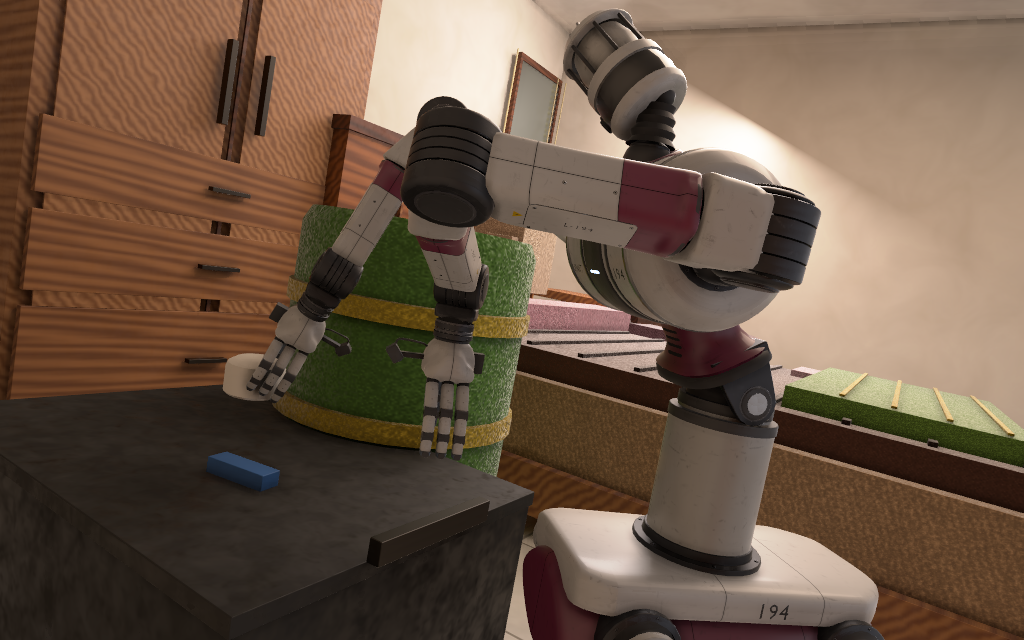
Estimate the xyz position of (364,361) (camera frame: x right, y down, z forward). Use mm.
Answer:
(-343, 96, 1510)

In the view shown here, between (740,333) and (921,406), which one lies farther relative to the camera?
(921,406)

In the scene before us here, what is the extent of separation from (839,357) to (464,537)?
13.371 feet

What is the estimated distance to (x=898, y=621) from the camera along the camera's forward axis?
170.6 cm

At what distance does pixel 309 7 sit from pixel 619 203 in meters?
2.449

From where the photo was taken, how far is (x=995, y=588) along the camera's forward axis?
1.633 m

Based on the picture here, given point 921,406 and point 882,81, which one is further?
point 882,81

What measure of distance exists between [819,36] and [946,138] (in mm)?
1129

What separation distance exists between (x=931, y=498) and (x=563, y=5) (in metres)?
4.543

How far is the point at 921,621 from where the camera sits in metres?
1.680

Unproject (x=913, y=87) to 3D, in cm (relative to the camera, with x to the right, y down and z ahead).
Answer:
(267.3, -154.8, 432.5)

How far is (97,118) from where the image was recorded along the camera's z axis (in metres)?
2.049

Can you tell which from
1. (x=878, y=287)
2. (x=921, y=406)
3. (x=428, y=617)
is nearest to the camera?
(x=428, y=617)

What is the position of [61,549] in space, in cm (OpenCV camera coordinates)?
(-69.8, 35.5, 100.6)

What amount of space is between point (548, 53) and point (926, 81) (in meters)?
2.777

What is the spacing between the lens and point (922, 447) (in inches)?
69.74

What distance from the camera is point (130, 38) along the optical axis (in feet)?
6.836

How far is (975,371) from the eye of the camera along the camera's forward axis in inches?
162.11

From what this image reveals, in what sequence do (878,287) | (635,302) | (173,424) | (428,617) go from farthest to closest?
(878,287) > (173,424) > (428,617) > (635,302)

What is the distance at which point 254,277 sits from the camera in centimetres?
263.9

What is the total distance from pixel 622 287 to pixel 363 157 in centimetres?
227.4

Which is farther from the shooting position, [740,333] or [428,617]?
[428,617]

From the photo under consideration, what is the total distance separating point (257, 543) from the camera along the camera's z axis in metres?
0.968
